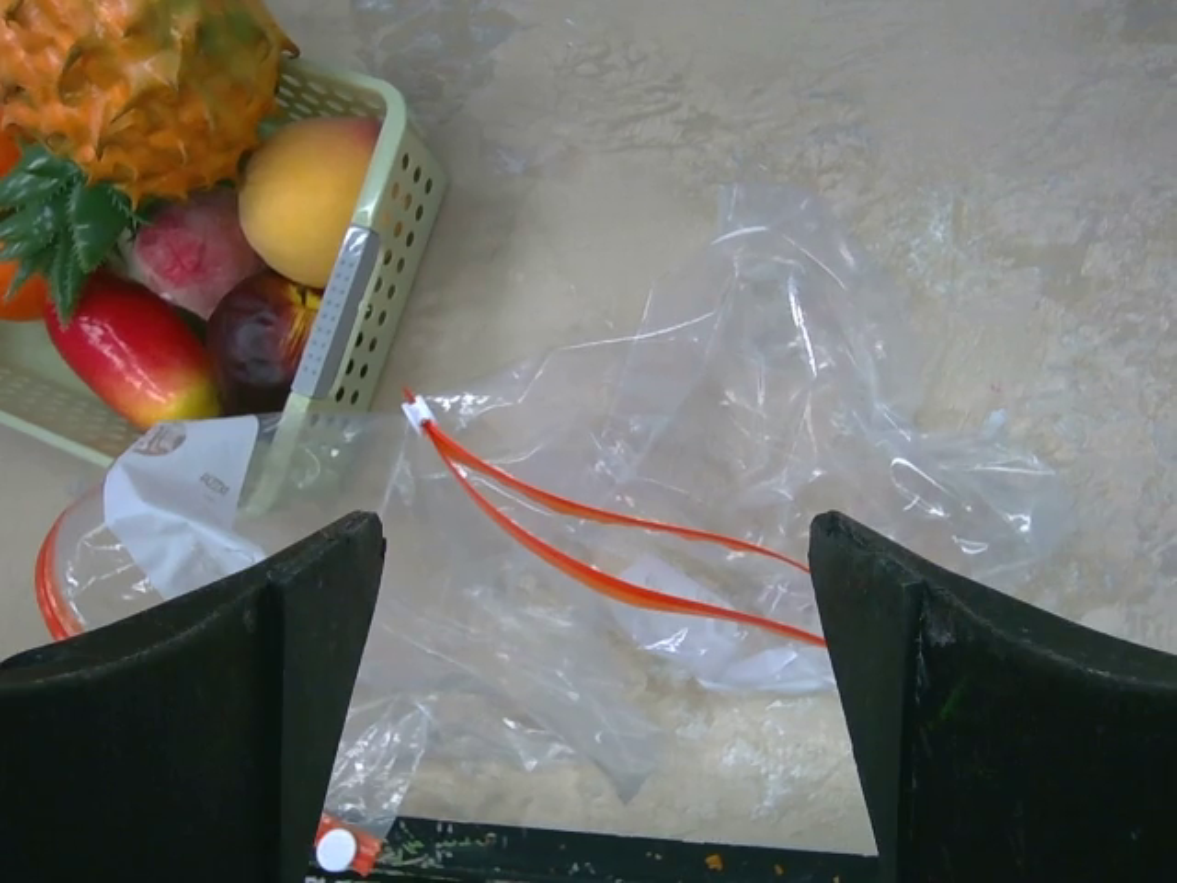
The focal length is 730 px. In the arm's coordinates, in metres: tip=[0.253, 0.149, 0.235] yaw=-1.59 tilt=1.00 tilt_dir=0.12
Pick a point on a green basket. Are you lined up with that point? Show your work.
Green basket: pixel (46, 403)
Spot straight below the gripper: (696, 523)
Gap right in the picture ≈ -0.345 m
Gap up in the picture ≈ 0.067 m
Picture right, in the arm's axes = (cos(yaw), sin(yaw)) = (cos(-1.59), sin(-1.59)) = (-0.019, -1.000)
Picture up, in the arm's axes = (-sin(yaw), cos(yaw)) = (1.000, -0.019)
Move = gap right × picture right + gap up × picture up = -0.345 × (-0.019, -1.000) + 0.067 × (1.000, -0.019) = (0.074, 0.344) m
New position = tip + move = (0.253, 0.149) + (0.074, 0.344) = (0.327, 0.493) m
Length of the move = √(0.074² + 0.344²) = 0.352 m
Lined up (within 0.02 m)? 0.352 ≥ 0.02, so no
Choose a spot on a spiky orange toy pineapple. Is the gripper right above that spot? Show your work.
Spiky orange toy pineapple: pixel (137, 100)
Spot straight below the gripper: (696, 523)
Gap right in the picture ≈ -0.191 m
Gap up in the picture ≈ 0.160 m
Picture right, in the arm's axes = (cos(yaw), sin(yaw)) = (cos(-1.59), sin(-1.59)) = (-0.019, -1.000)
Picture up, in the arm's axes = (-sin(yaw), cos(yaw)) = (1.000, -0.019)
Move = gap right × picture right + gap up × picture up = -0.191 × (-0.019, -1.000) + 0.160 × (1.000, -0.019) = (0.164, 0.188) m
New position = tip + move = (0.253, 0.149) + (0.164, 0.188) = (0.417, 0.337) m
Length of the move = √(0.164² + 0.188²) = 0.249 m
Lined up (within 0.02 m)? 0.249 ≥ 0.02, so no
